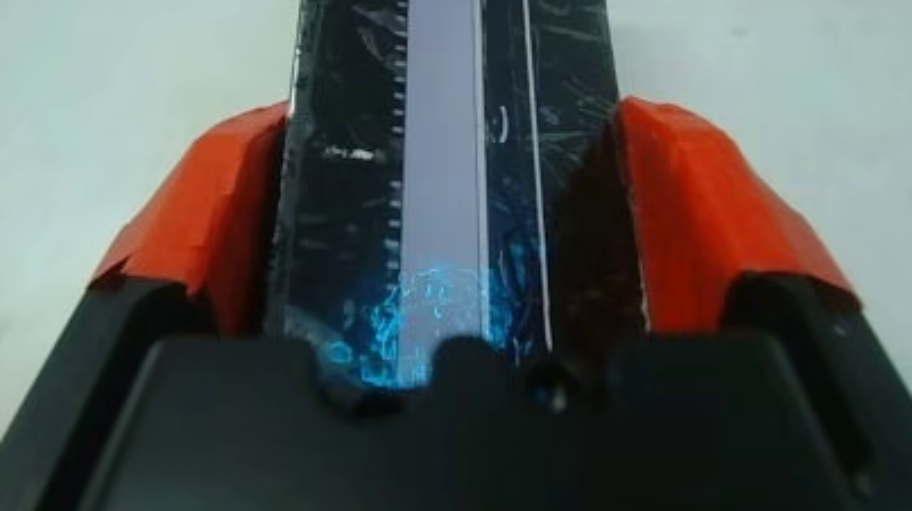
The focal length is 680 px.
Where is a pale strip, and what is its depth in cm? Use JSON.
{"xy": [446, 102], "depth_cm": 11.3}
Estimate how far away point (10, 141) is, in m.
0.143
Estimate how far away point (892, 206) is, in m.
0.150
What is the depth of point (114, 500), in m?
0.048
